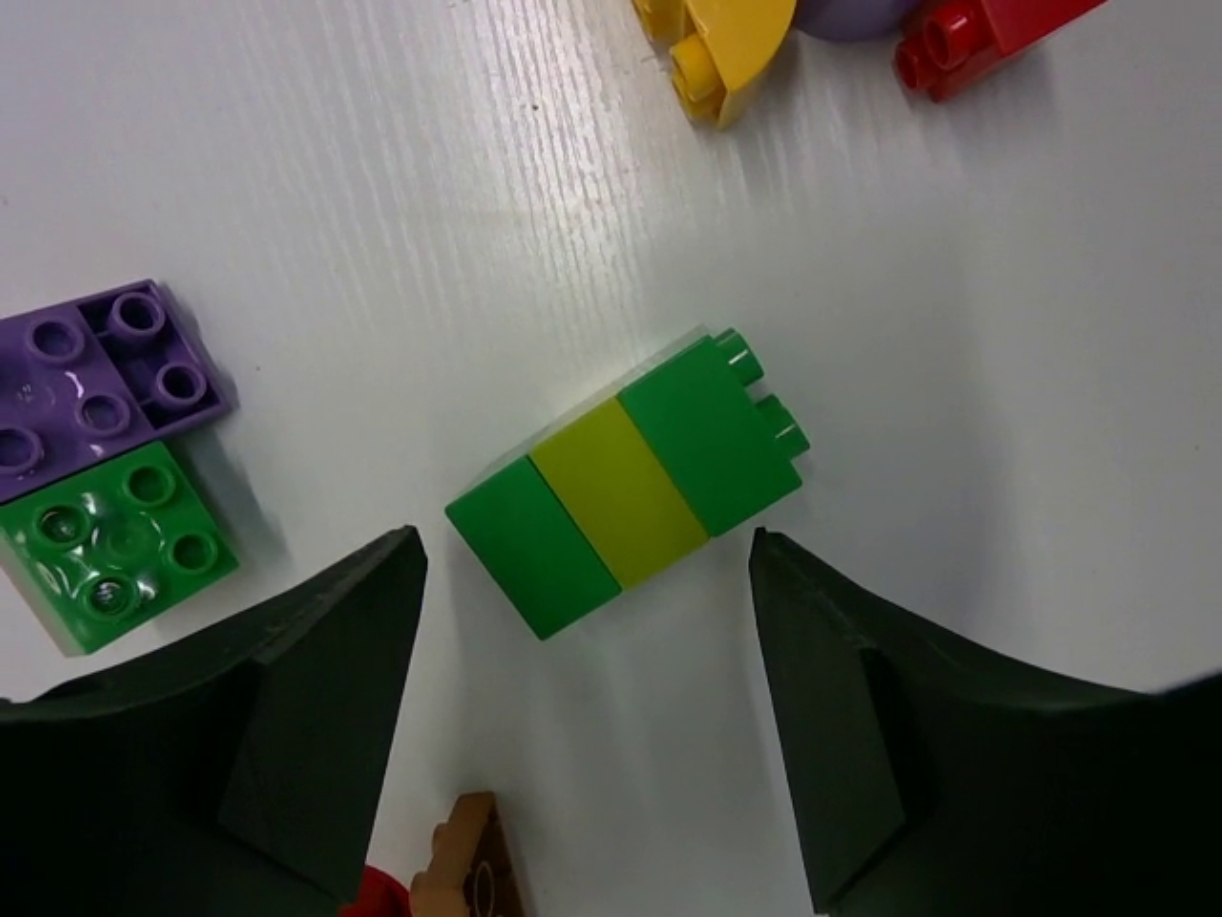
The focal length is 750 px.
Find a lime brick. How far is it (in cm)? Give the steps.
Location: (600, 467)
Endpoints: (570, 424), (667, 566)
Apparent size = sqrt((667 - 570)^2 + (566 - 424)^2) = 172 px
Actual size: about 3.1 cm
Depth = focal length * actual size / apparent size = 750 * 3.1 / 172 = 13.5 cm
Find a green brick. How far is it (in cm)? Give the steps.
Location: (107, 545)
Endpoints: (72, 476), (151, 615)
Apparent size = sqrt((151 - 72)^2 + (615 - 476)^2) = 160 px
Actual size: about 3.0 cm
Depth = focal length * actual size / apparent size = 750 * 3.0 / 160 = 14.1 cm
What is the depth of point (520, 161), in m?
0.151
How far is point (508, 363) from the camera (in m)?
0.161
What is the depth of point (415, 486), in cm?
16.9
